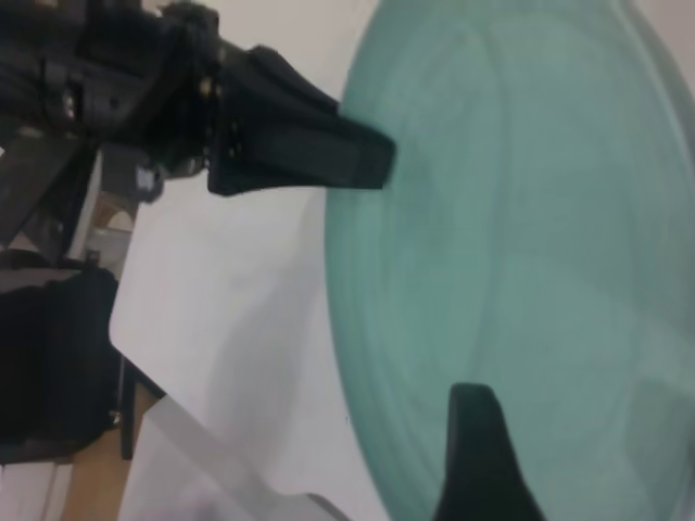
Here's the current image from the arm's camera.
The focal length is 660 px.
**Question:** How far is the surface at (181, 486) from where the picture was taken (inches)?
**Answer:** 48.3

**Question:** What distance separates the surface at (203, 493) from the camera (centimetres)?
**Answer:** 117.9

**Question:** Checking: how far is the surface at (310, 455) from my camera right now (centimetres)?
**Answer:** 52.2

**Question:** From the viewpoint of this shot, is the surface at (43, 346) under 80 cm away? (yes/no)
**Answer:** No

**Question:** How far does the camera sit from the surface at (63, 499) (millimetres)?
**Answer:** 2112

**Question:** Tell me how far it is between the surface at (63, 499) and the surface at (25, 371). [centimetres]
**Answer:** 70.9

